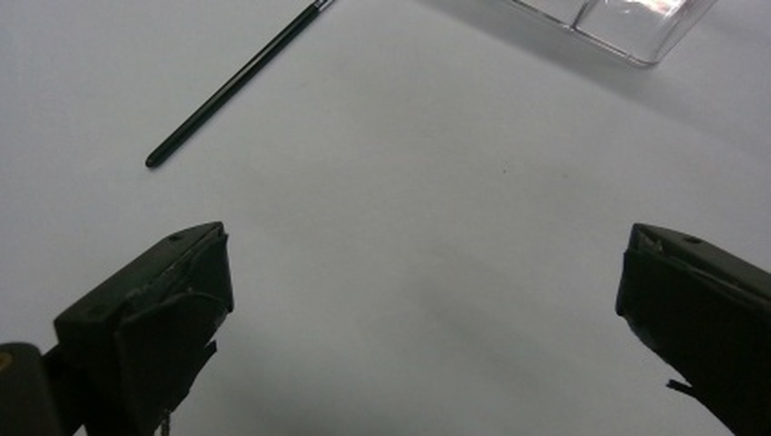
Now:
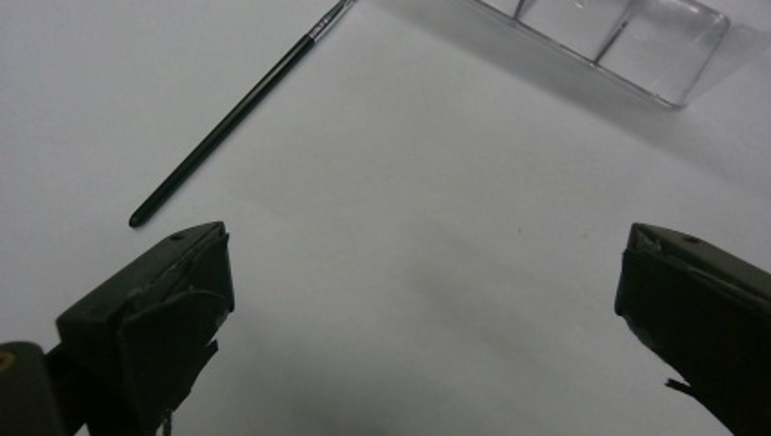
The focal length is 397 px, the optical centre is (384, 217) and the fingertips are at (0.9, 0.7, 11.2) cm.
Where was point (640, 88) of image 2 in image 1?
[616, 48]
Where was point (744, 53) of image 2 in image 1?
[704, 15]
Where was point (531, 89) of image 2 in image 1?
[515, 51]
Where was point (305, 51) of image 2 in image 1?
[309, 20]
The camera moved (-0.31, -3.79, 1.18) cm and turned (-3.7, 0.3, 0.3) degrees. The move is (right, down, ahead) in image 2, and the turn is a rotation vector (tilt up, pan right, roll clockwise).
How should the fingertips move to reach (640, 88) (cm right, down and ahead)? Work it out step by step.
Same point in image 1: (616, 48)
Lens distortion: small
Without the rotation = (616, 48) rotated by (3.7, -0.3, -0.3) degrees = (619, 16)
Shift in y = 16 - 88 = -72 px
Pixels from centre = 16 - 217 = -201 px
Depth = (focal length · move down - pixels from centre · move ahead) / shift = (397 · (-3.79) - (-201) · 1.18) / (-72) = (-1504.63 - (-237.18)) / (-72) = -1267.45 / (-72) = 17.6 cm
Right of the camera ≈ 11.5 cm
Down from the camera ≈ -5.8 cm
From the fingertips = (right, down, depth) - fingertips = (11.5, -5.8, 17.6) - (0.9, 0.7, 11.2) = (10.6, -6.5, 6.4) cm
Would the fingertips close on that exact spot? no
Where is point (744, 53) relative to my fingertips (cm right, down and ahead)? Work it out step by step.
Same point in image 1: (704, 15)
Lens distortion: small
Without the rotation = (704, 15) rotated by (3.7, -0.3, -0.3) degrees = (711, -19)
Shift in y = -19 - 53 = -72 px
Pixels from centre = -19 - 217 = -236 px
Depth = (focal length · move down - pixels from centre · move ahead) / shift = (397 · (-3.79) - (-236) · 1.18) / (-72) = (-1504.63 - (-278.48)) / (-72) = -1226.15 / (-72) = 17.0 cm
Right of the camera = (x - centre x) · depth / focal length = (744 - 384) · 17.0 / 397 = 15.4 cm
Down from the camera = (y - centre y) · depth / focal length = (53 - 217) · 17.0 / 397 = -7.0 cm
From the fingertips = (right, down, depth) - fingertips = (15.4, -7.0, 17.0) - (0.9, 0.7, 11.2) = (14.5, -7.7, 5.8) cm
Would the fingertips close on that exact spot? no
